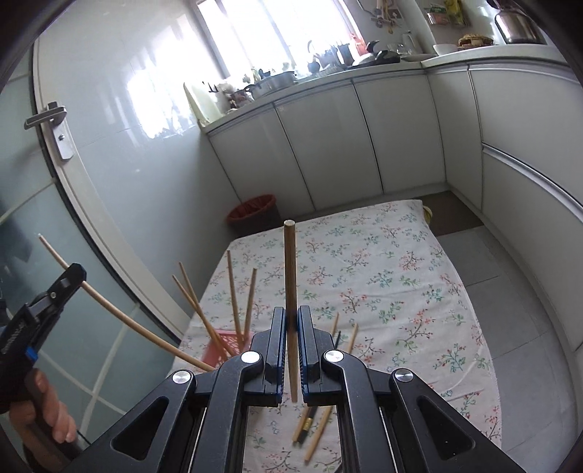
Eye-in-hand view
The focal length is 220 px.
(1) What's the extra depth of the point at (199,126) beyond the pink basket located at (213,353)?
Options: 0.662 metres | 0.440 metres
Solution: 0.662 metres
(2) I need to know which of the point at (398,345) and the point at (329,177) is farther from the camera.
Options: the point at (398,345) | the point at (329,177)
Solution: the point at (329,177)
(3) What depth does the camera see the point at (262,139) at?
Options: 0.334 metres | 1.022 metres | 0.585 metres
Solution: 1.022 metres
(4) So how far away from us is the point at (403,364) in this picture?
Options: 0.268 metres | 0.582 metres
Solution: 0.268 metres
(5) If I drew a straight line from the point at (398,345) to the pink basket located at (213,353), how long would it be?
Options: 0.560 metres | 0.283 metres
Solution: 0.283 metres
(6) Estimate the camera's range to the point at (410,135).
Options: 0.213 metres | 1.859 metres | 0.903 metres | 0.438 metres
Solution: 0.903 metres
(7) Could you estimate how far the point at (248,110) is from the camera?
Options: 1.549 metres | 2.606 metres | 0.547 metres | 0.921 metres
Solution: 0.921 metres
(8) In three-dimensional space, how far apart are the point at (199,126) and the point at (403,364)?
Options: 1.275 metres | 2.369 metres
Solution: 1.275 metres
